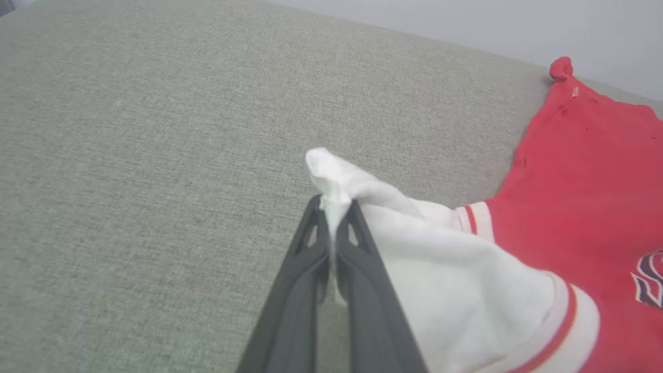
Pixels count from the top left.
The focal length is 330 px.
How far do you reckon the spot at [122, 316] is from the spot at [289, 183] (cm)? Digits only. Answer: 9.8
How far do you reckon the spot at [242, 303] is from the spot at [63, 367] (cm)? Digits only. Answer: 6.9
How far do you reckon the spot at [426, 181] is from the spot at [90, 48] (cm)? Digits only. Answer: 27.6
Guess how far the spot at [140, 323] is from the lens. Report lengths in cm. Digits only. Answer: 13.4
